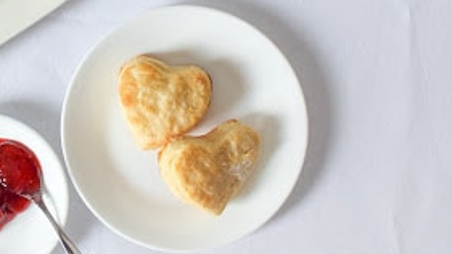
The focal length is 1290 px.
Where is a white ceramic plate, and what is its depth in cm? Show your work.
Location: (232, 97)
Endpoints: (87, 203), (280, 52)
Size in the image = sqrt((280 - 87)^2 + (203 - 52)^2) = 245 px
True size: about 16.1 cm
Distance from the camera = focal length * true size / size in the image = 1290 * 16.1 / 245 = 84.8 cm
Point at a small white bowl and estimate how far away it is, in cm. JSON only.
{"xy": [8, 240], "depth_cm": 85.7}
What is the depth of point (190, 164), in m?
0.82
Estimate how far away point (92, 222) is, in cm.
86.8
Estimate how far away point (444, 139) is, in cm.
87.2
